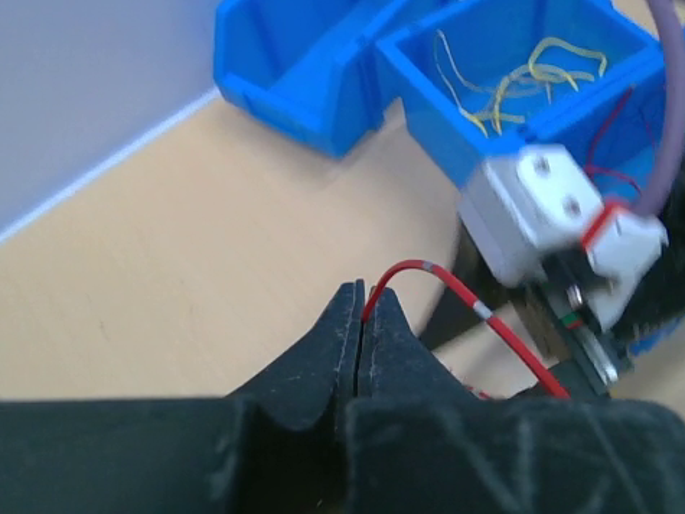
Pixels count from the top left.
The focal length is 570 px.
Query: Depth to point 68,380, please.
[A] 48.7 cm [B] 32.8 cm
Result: A
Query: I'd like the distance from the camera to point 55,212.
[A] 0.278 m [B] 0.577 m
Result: B
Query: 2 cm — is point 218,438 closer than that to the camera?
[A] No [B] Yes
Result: A
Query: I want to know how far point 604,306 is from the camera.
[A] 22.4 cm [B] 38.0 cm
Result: A
